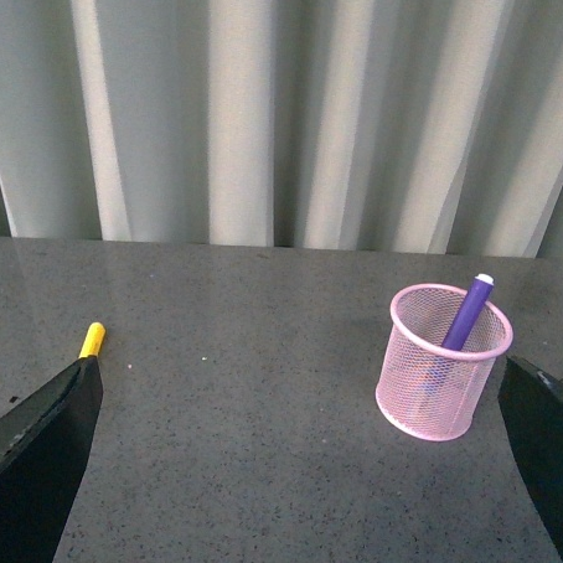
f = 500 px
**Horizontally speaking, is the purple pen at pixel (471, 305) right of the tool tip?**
Yes

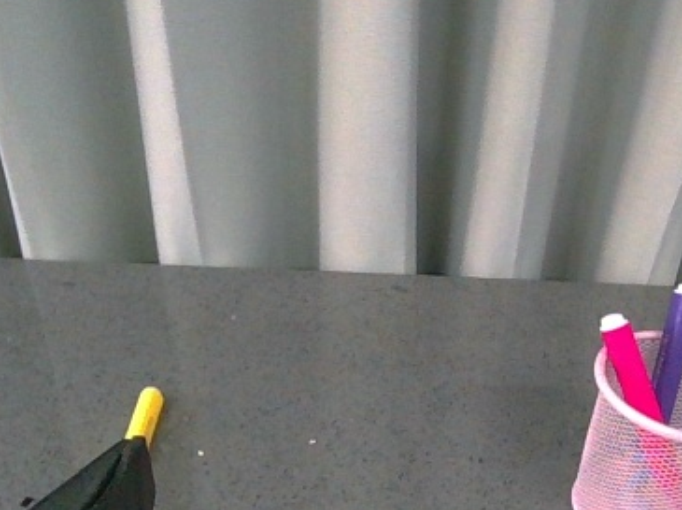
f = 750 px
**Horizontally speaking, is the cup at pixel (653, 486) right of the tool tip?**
Yes

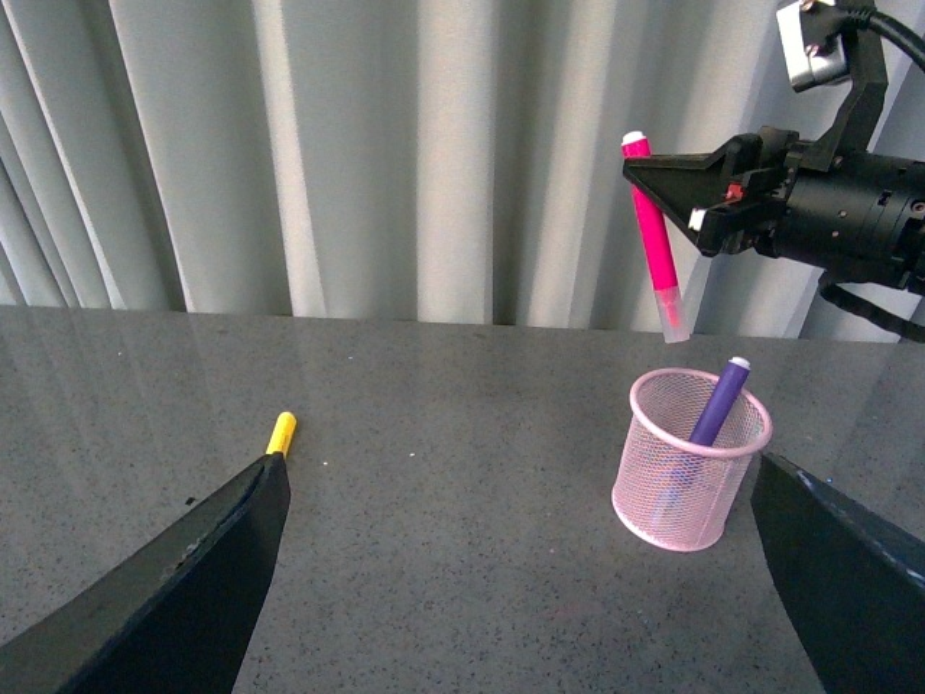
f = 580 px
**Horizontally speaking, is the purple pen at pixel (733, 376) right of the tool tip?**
Yes

